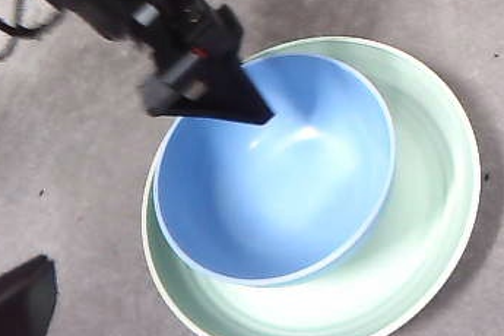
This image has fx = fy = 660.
**Robot gripper question: is the green plate located at (325, 316) more than 0.5 meters from the fingertips in a straight line? Return JSON.**
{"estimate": false}

**Toward the blue bowl located at (260, 205), does the green plate located at (325, 316) need to move up or down in the image? Return JSON.**
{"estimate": "up"}

**to avoid bumping into the blue bowl located at (260, 205), should the gripper go left or right? Return JSON.**
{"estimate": "right"}

**Would the fingertips go beyond being level with the blue bowl located at (260, 205) if the gripper moved 0.1 meters the way it points? Return JSON.**
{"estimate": false}

